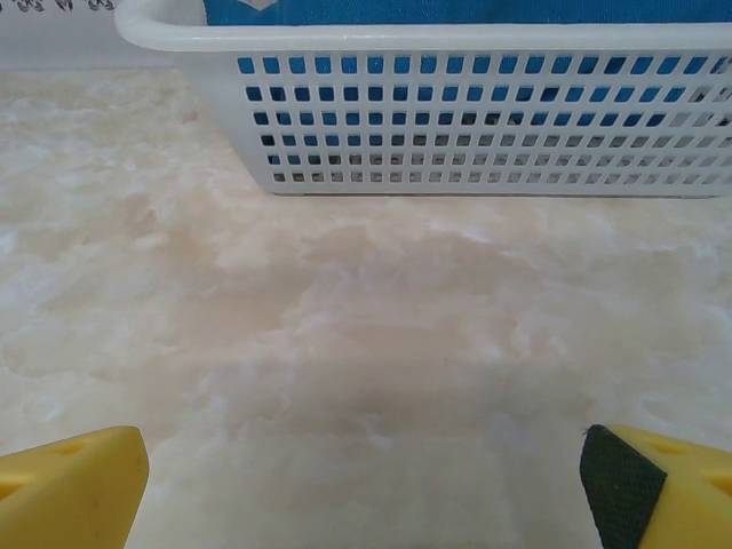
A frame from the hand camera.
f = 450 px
How far back from the lens is the surface at (371, 462)? About 6.5 inches.
What's the camera's distance to the surface at (142, 185)? About 10.9 inches.
Give the 3D distance separating the surface at (522, 103) and the surface at (371, 462). About 6.3 inches.
depth of the surface at (366, 102) About 7.7 inches.
How much distance lies between the surface at (142, 185) and the surface at (387, 413), point to point? About 8.2 inches.
Estimate depth: the surface at (102, 371). About 7.5 inches.
